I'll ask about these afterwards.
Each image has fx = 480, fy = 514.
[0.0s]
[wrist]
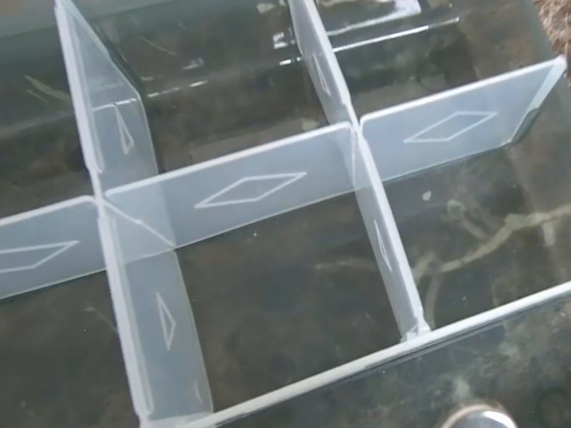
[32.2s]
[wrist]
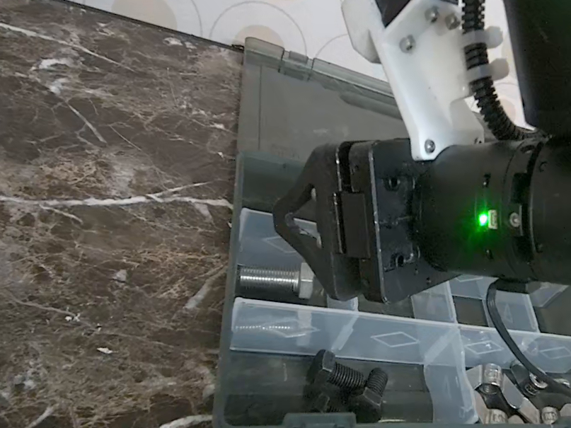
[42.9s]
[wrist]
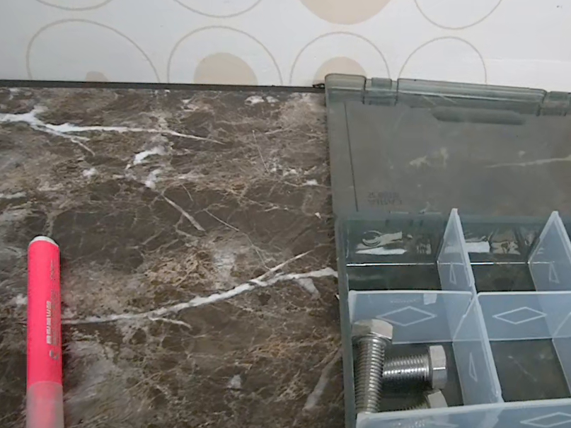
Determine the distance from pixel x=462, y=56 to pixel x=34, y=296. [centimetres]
approx 42.5 centimetres

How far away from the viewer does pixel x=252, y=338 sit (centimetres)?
About 31.0 centimetres from the camera.

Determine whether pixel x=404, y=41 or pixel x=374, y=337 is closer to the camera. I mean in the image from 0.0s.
Pixel x=374, y=337 sits closer.

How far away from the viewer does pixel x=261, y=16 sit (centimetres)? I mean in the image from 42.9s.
Close to 47.7 centimetres.

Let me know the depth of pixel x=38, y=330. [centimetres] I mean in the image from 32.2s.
Looks like 31.4 centimetres.

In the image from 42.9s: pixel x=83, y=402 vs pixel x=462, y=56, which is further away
Pixel x=462, y=56 is further.

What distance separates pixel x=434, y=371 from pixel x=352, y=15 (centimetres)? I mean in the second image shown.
About 22.5 centimetres, straight-line.

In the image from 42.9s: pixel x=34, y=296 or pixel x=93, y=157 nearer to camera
Pixel x=34, y=296, by the look of it.

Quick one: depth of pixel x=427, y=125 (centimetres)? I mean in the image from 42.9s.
Around 44.2 centimetres.

